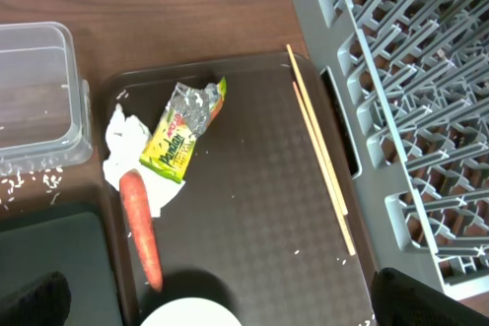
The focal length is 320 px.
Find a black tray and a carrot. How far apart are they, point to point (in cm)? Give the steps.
Black tray: pixel (254, 256), depth ≈ 38.3 cm
Carrot: pixel (132, 183), depth ≈ 35.7 cm
Difference across the image ≈ 16.4 cm
Depth difference = 38.3 - 35.7 = 2.6 cm
Straight-line distance = sqrt(difference across the image^2 + depth difference^2) = sqrt(16.4^2 + 2.6^2) = 16.6 cm
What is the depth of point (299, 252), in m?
0.391
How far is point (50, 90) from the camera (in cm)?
39.6
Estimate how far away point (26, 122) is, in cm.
38.5
